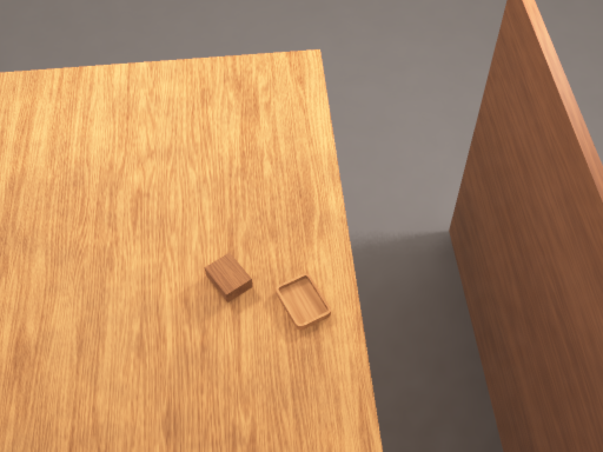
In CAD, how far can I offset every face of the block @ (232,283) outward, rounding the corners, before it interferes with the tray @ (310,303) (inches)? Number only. 1.4
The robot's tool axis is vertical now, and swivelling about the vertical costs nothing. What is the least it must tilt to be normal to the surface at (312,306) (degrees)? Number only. 0
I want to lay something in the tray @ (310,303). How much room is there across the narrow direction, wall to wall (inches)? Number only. 1.8
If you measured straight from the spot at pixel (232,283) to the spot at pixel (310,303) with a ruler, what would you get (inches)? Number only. 4.4
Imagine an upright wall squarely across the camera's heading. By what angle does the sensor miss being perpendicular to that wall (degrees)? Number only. 35
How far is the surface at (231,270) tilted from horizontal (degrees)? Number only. 0
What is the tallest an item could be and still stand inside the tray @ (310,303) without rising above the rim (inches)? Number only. 0.3
